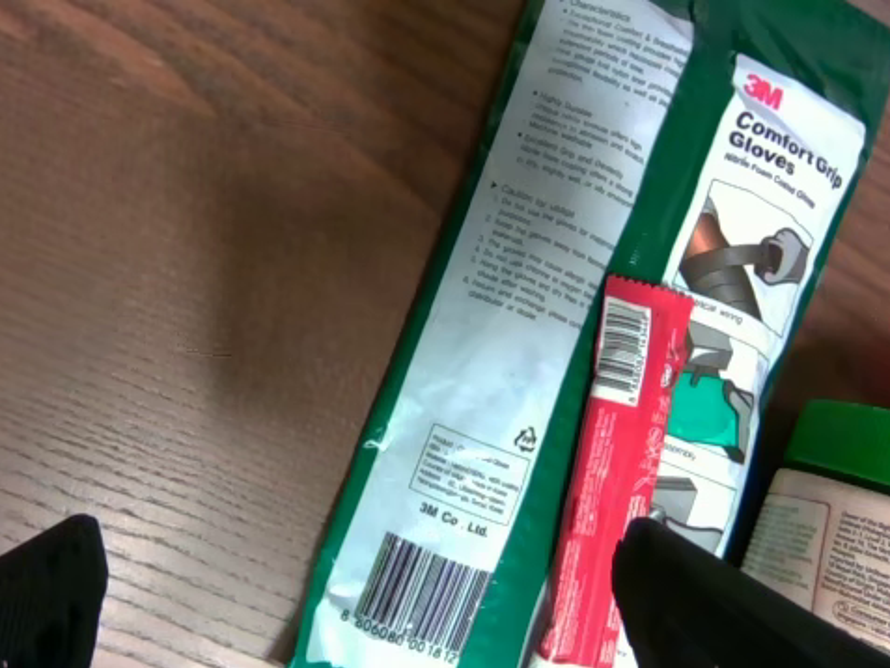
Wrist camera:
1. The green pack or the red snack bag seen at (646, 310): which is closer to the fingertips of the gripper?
The red snack bag
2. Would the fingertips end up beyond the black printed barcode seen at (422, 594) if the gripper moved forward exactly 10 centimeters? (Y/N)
Y
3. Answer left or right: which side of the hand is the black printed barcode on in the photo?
Right
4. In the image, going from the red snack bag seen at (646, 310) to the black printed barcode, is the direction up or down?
Down
